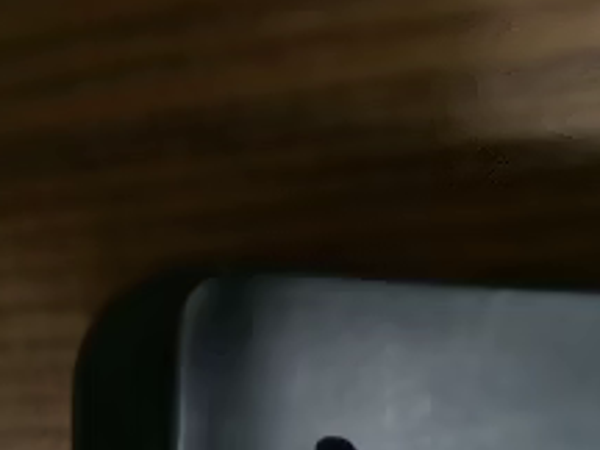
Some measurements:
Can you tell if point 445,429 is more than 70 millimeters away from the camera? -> yes
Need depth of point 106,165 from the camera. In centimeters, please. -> 18.7 centimeters
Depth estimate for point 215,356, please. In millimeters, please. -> 185 millimeters
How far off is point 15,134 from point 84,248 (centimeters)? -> 2.8 centimeters
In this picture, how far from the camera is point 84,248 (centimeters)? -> 19.0 centimeters
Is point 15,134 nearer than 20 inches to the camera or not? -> yes
